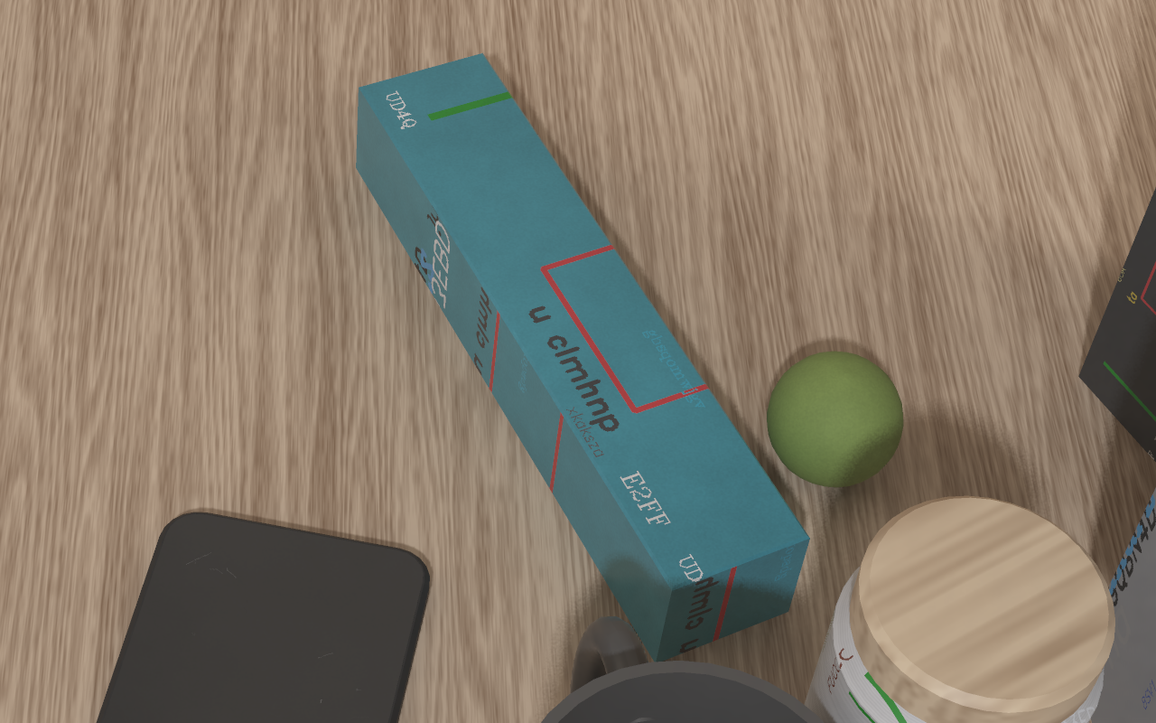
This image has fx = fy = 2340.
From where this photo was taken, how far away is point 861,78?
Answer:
In camera coordinates, point 861,78 has a depth of 80.9 centimeters.
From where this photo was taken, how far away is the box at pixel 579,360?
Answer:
In camera coordinates, the box at pixel 579,360 has a depth of 66.6 centimeters.
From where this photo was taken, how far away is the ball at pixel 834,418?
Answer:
In camera coordinates, the ball at pixel 834,418 has a depth of 66.4 centimeters.
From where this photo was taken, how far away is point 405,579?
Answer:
In camera coordinates, point 405,579 has a depth of 64.8 centimeters.
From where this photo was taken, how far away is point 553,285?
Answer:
In camera coordinates, point 553,285 has a depth of 68.3 centimeters.
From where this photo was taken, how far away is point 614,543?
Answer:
In camera coordinates, point 614,543 has a depth of 64.7 centimeters.
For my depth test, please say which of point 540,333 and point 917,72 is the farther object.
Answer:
From the camera's viewpoint, the farther of point 540,333 and point 917,72 is point 917,72.
